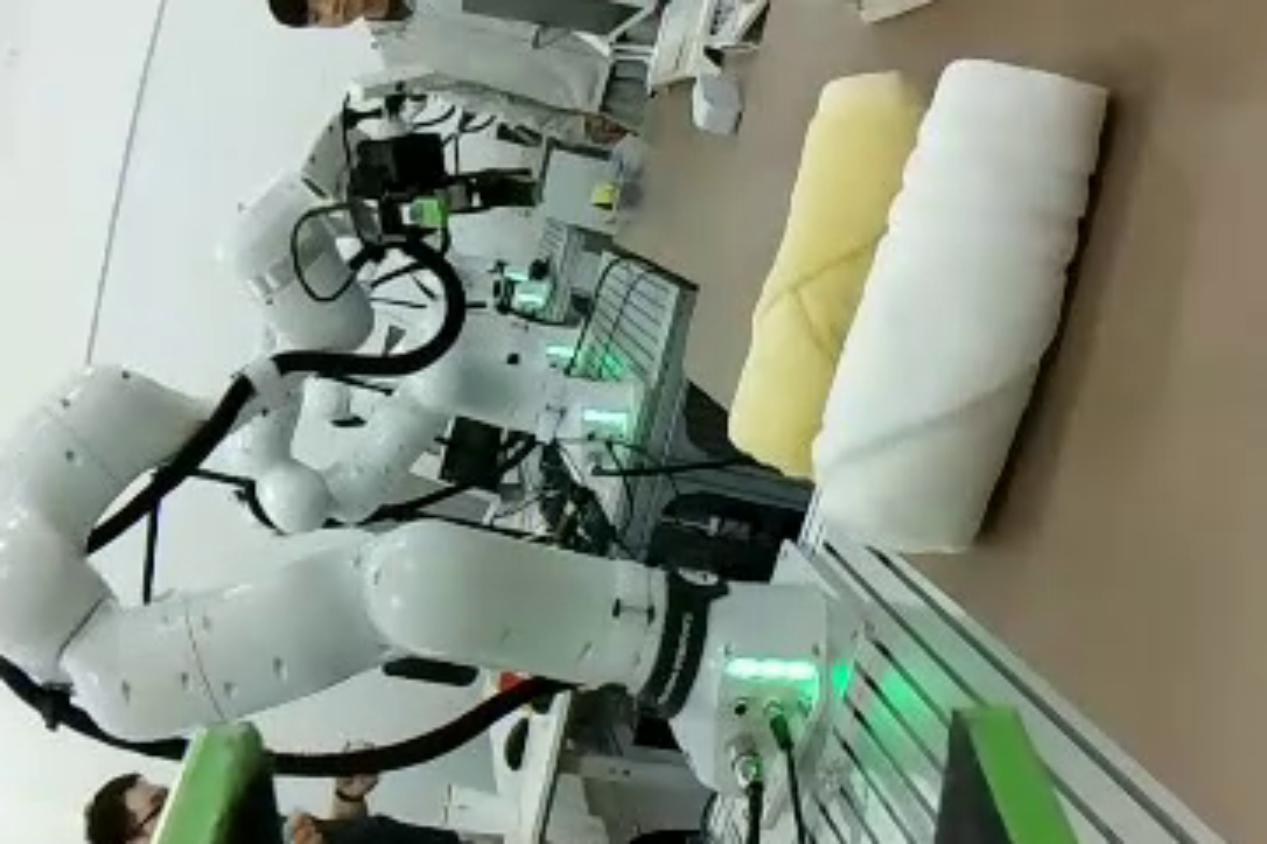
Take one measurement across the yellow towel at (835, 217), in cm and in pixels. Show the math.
Real span: about 22.4 cm
Opposite edges: (759, 461), (881, 74)
Span in pixels = sqrt((881 - 759)^2 + (461 - 74)^2) = 406 px
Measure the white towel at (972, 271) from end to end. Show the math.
Real span: about 21.1 cm
Opposite edges: (876, 543), (1043, 75)
Span in pixels = sqrt((1043 - 876)^2 + (543 - 75)^2) = 497 px
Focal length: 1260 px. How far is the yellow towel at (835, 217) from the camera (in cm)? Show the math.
Distance = focal length * real span / span in pixels = 1260 * 22.4 / 406 = 69.5 cm
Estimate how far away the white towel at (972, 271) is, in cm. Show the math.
Distance = focal length * real span / span in pixels = 1260 * 21.1 / 497 = 53.5 cm
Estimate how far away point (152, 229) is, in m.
4.980
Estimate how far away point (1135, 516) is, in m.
0.448
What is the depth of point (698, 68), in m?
2.315
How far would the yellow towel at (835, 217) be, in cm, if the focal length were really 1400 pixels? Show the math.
Distance = focal length * real span / span in pixels = 1400 * 22.4 / 406 = 77.2 cm
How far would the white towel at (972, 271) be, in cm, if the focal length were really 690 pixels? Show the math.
Distance = focal length * real span / span in pixels = 690 * 21.1 / 497 = 29.3 cm
